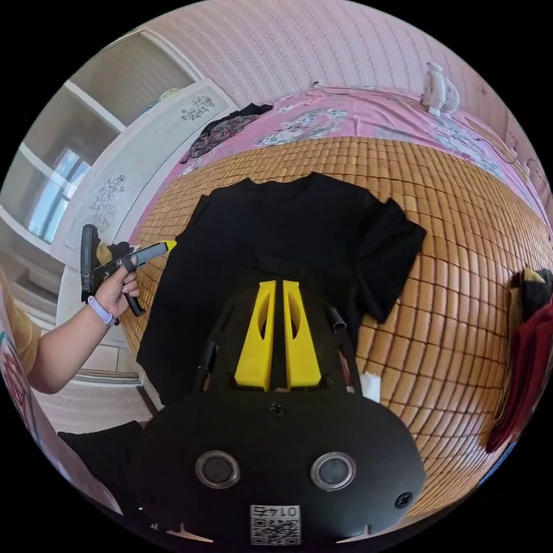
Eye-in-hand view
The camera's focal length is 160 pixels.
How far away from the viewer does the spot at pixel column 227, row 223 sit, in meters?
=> That's 0.408 meters.
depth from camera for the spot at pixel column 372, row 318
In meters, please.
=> Estimated at 0.221 meters.
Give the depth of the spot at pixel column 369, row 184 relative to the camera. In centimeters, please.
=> I'd say 29.5 centimeters.
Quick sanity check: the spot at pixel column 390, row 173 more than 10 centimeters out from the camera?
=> Yes
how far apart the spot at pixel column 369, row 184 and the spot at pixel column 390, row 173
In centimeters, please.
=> 7.5 centimeters
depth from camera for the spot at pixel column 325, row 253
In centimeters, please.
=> It's 27.9 centimeters away.
